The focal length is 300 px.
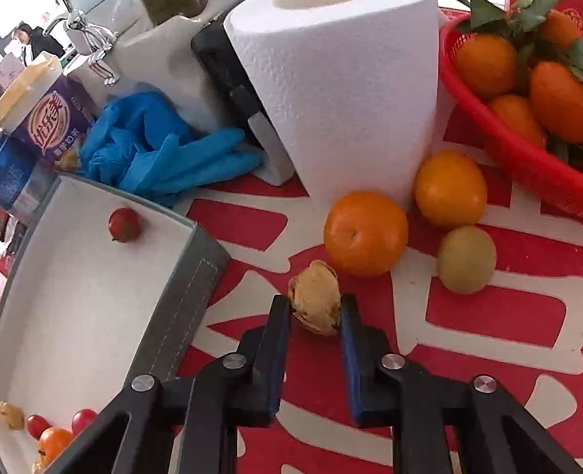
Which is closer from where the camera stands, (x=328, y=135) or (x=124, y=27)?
(x=328, y=135)

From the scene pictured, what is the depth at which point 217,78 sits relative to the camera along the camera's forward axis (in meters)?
0.140

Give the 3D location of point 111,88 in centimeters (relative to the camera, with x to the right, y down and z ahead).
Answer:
(-13.1, -10.3, 16.8)

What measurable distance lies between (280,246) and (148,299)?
0.275ft

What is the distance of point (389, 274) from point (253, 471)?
11.0 centimetres

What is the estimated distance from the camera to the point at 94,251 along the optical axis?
0.612 ft

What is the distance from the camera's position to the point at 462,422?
2.36 inches

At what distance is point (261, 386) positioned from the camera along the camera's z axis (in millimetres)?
74

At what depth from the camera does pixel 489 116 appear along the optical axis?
9.1 centimetres

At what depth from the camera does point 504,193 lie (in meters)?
0.124

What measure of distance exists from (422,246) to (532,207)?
65mm

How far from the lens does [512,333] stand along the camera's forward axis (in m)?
0.097

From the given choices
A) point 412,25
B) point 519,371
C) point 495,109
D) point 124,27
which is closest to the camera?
point 412,25

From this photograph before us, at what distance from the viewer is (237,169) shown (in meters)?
0.170

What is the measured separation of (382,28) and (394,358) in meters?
0.094

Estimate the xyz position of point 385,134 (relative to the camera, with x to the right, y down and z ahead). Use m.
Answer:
(0.034, -0.038, 0.102)

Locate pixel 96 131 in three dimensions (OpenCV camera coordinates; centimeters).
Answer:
(-14.9, -7.7, 18.3)

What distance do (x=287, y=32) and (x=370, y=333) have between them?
99 millimetres

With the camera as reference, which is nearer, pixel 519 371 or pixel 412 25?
pixel 412 25

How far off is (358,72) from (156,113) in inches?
5.63

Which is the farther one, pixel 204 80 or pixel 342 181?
pixel 204 80

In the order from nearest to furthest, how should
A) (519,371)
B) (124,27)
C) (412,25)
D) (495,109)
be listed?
(412,25) → (519,371) → (495,109) → (124,27)

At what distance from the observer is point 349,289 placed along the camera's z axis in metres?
0.130
